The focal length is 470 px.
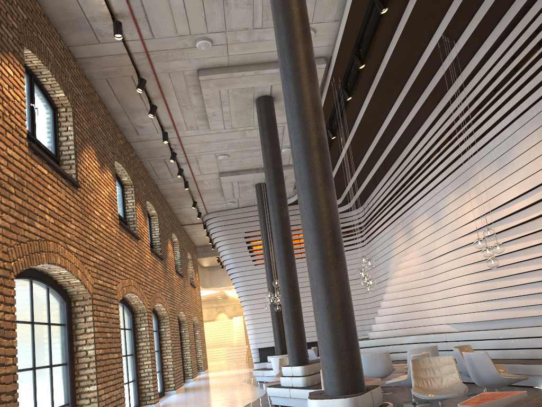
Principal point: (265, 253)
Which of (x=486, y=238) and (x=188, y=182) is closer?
(x=486, y=238)

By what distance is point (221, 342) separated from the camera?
35.1 meters

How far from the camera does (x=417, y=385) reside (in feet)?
19.8

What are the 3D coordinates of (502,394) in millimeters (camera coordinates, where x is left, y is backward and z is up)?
(-2578, -5088, -1530)

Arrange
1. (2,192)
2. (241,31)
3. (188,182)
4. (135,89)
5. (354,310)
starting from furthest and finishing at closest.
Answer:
(354,310)
(188,182)
(135,89)
(241,31)
(2,192)

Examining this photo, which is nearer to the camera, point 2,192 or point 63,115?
point 2,192

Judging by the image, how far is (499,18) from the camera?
6819mm

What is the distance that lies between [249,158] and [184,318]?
7.21 meters

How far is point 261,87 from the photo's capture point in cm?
901

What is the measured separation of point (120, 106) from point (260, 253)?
8986 millimetres

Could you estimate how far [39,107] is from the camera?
6.71 metres

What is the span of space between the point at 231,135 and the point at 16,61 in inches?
245

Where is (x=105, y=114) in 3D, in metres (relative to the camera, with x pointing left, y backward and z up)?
(3.16, -9.23, 2.75)

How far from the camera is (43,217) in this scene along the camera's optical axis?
5.73 m

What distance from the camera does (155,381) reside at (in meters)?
10.9

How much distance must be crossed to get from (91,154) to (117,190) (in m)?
2.63

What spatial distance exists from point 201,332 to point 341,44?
16.3m

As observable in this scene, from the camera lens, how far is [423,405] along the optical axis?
6.98 metres

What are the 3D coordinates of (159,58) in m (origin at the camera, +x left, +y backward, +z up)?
(1.80, -7.94, 3.33)

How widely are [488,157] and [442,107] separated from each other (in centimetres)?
197

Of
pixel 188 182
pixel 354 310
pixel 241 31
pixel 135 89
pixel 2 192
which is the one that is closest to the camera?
pixel 2 192

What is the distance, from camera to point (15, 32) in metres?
5.54

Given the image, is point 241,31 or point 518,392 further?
point 241,31
